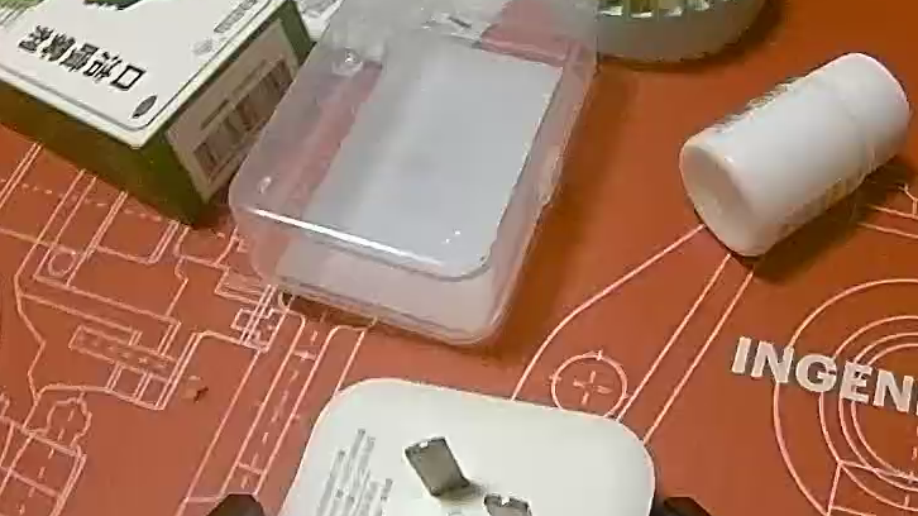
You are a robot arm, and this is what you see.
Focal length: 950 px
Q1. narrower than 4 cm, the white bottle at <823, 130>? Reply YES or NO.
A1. YES

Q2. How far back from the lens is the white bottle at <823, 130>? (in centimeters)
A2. About 17.7 cm from the camera.

